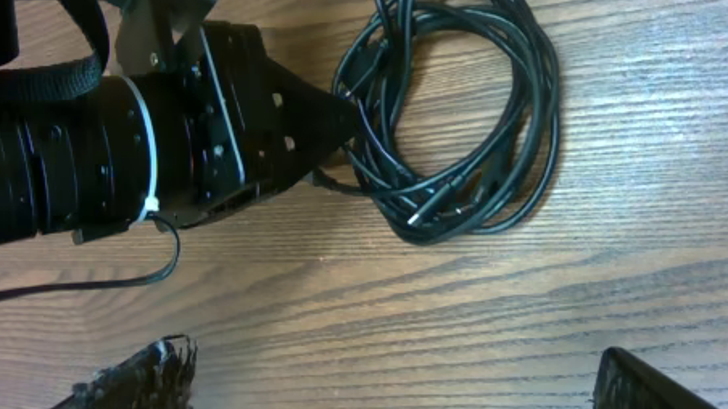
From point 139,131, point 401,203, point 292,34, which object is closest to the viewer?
point 139,131

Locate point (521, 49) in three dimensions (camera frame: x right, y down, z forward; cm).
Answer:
(7.9, -7.8, 25.5)

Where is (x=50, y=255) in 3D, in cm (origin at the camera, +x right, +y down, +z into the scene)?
(-27.2, 4.4, 47.4)

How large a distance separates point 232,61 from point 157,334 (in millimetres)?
280

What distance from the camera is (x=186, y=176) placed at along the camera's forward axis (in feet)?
0.683

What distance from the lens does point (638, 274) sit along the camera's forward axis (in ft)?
0.800

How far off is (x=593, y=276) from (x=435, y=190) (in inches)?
3.54

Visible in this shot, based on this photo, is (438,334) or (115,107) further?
(438,334)

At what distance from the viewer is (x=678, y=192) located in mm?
234

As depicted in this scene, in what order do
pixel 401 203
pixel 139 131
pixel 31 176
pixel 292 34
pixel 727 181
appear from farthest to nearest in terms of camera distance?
1. pixel 292 34
2. pixel 401 203
3. pixel 727 181
4. pixel 139 131
5. pixel 31 176

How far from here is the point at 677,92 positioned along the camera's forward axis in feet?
0.762

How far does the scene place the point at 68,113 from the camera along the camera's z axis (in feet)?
0.598

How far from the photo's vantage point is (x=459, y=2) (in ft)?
0.927

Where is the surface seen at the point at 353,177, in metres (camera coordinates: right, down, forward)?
(-0.006, -0.016, 0.320)

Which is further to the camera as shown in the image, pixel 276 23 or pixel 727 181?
pixel 276 23

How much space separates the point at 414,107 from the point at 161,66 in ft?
0.458

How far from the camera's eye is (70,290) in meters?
0.451

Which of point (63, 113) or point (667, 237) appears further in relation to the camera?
point (667, 237)

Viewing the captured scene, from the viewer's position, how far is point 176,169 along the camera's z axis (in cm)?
20.4

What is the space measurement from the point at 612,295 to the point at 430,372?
4.31 inches

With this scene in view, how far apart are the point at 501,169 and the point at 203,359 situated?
255 millimetres

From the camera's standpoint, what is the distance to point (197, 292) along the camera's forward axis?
0.387 metres

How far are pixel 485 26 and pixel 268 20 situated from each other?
156 mm
